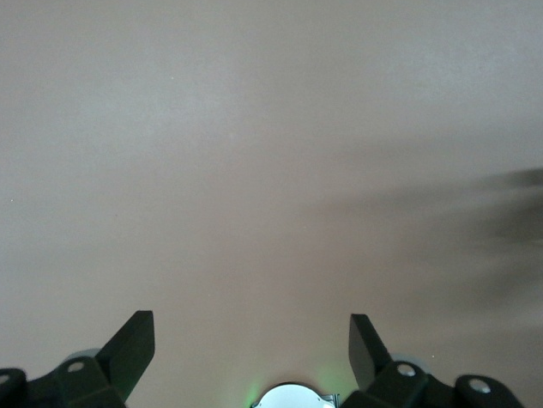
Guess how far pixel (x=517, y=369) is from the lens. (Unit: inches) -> 26 in
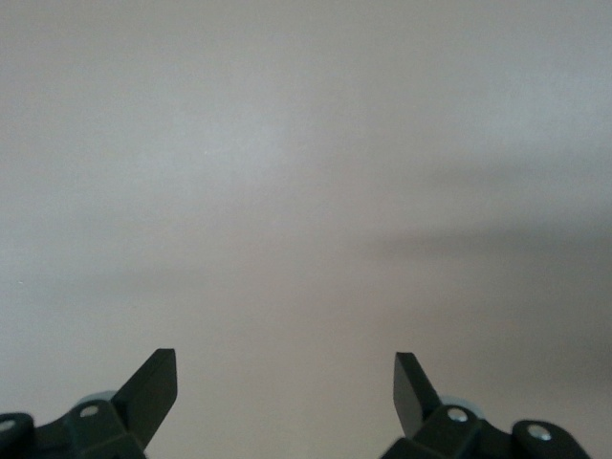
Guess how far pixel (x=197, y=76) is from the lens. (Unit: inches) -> 20 in
